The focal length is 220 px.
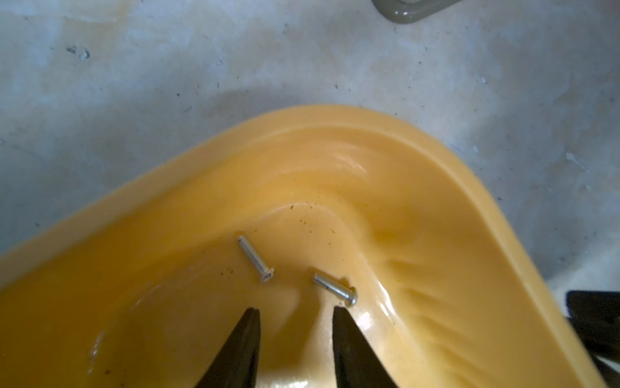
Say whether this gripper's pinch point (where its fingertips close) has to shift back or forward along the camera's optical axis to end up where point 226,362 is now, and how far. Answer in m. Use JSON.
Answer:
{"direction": "back", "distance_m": 0.031}

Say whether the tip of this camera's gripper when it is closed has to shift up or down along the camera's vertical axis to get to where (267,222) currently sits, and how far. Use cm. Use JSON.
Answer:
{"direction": "up", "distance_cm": 3.7}

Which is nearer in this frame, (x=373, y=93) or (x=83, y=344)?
(x=83, y=344)

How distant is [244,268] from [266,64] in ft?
0.339

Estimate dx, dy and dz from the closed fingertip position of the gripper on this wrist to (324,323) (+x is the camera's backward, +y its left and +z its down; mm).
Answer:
(-11, -10, 9)

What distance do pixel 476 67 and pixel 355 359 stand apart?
0.170 m

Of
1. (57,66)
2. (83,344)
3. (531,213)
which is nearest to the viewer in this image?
(83,344)

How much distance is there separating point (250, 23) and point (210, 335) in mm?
154

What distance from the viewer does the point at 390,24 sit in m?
0.133

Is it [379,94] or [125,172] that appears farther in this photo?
[379,94]

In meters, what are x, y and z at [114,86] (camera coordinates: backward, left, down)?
(-0.111, 0.098, -0.051)

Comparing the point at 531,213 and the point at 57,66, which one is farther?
the point at 531,213

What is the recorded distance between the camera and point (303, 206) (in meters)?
0.109

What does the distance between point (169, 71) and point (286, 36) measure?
6.7 cm

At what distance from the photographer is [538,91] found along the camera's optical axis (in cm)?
14.1

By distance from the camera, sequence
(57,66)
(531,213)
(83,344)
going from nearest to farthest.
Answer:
1. (83,344)
2. (57,66)
3. (531,213)

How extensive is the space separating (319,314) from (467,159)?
11.9 cm

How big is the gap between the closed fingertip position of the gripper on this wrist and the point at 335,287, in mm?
19

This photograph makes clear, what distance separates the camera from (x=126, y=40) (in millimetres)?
115

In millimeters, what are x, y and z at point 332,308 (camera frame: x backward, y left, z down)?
(-107, -14, 53)

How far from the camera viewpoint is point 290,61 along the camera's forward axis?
0.124m

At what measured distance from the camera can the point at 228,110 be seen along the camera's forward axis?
117 mm

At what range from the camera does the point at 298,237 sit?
0.108 m

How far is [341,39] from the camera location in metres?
0.129

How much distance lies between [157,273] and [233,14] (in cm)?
13.4

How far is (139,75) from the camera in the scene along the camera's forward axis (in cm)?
11.4

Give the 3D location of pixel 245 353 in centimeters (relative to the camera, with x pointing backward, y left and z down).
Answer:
(-7.0, 1.9, 4.9)
